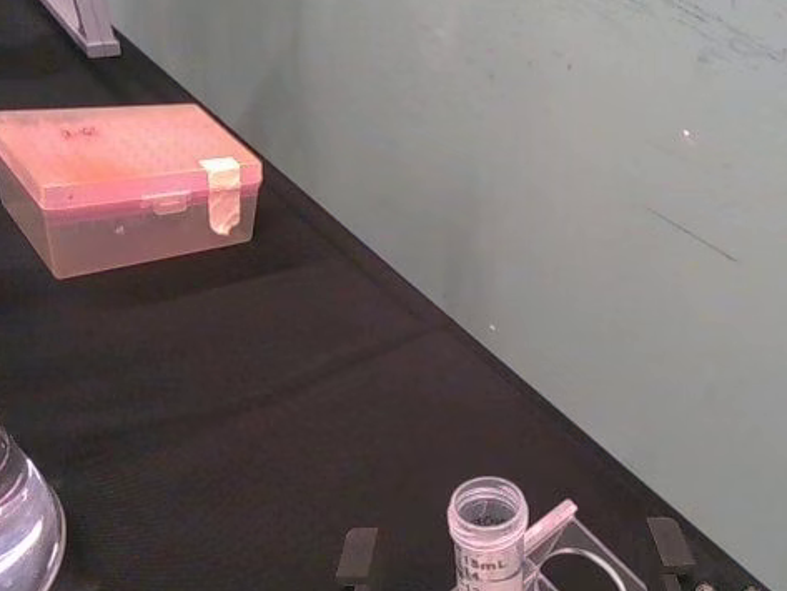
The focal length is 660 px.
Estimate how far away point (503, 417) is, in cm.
35.1
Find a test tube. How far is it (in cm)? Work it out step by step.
Location: (488, 506)
Edges: (458, 578), (521, 578)
Apparent span = 521 - 458 = 63 px
Actual span ≈ 1.5 cm
Distance from the camera = focal length * actual span / apparent span = 660 * 1.5 / 63 = 15.7 cm
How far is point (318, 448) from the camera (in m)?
0.301
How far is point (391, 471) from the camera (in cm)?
30.1
